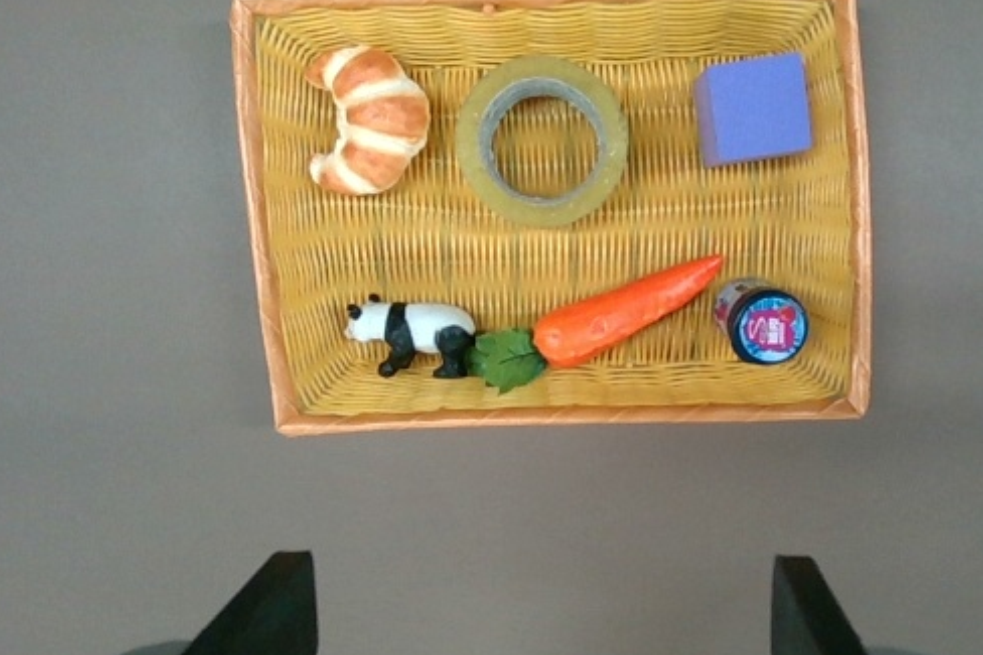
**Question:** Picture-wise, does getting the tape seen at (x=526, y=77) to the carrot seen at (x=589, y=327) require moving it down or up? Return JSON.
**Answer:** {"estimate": "down"}

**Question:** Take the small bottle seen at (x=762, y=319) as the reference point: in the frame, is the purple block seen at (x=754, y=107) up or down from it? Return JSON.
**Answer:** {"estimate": "up"}

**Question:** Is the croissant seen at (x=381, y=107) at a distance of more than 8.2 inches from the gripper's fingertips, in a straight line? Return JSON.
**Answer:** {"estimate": true}

